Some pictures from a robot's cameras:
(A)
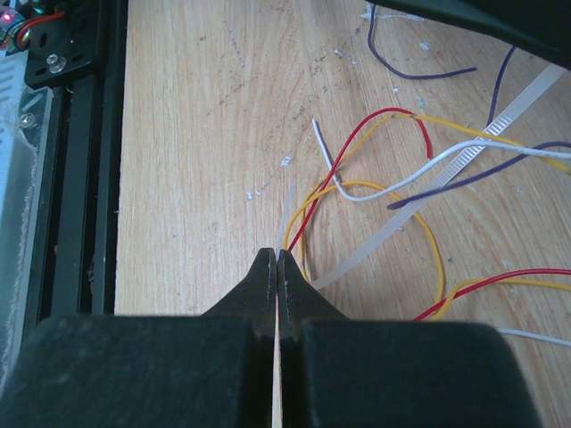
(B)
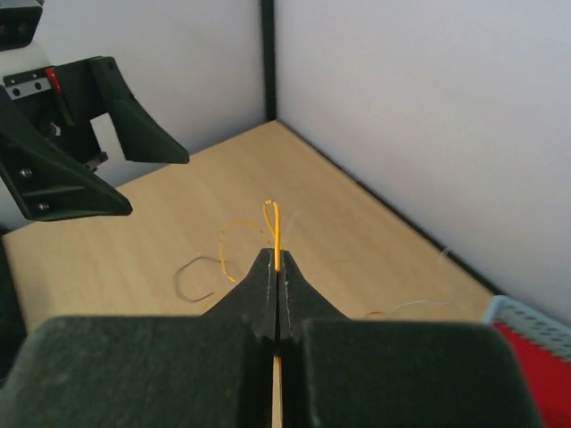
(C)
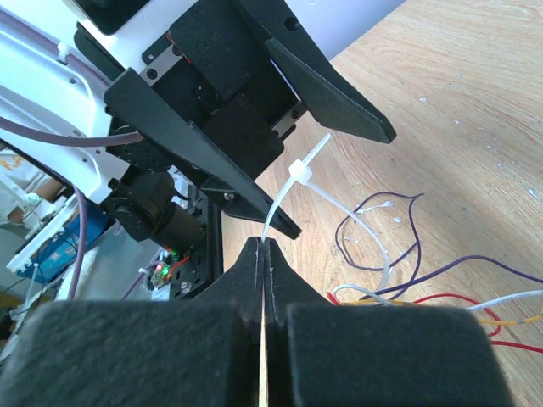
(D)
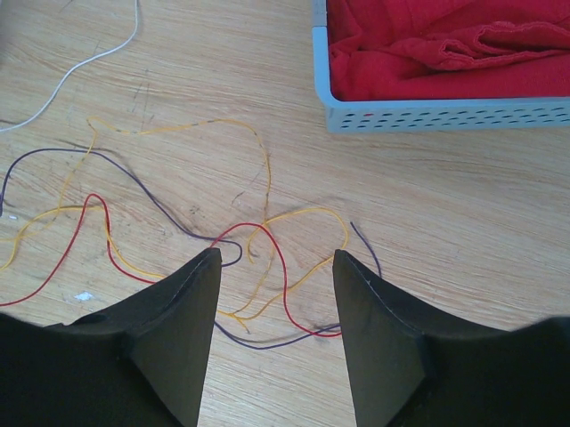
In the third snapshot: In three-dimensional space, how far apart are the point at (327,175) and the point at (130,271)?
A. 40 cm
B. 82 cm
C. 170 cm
A. 40 cm

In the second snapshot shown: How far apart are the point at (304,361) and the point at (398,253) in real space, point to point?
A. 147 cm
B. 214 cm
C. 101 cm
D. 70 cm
D. 70 cm

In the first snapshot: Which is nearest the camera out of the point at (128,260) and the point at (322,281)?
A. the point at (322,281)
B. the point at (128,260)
A. the point at (322,281)

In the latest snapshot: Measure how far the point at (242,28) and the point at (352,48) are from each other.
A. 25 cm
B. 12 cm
B. 12 cm

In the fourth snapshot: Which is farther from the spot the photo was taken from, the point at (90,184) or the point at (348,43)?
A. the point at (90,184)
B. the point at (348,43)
A. the point at (90,184)

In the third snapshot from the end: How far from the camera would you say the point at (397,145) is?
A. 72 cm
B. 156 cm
A. 72 cm

